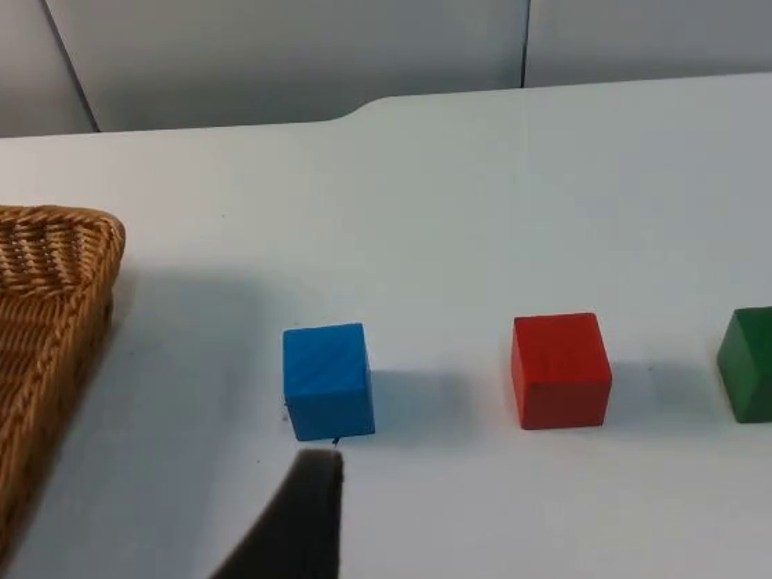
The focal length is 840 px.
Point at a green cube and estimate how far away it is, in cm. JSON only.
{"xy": [769, 364], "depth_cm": 45.0}
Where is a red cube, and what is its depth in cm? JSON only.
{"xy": [561, 370], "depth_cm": 45.6}
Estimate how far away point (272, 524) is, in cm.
9.3
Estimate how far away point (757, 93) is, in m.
0.678
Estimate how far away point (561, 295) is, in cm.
55.4
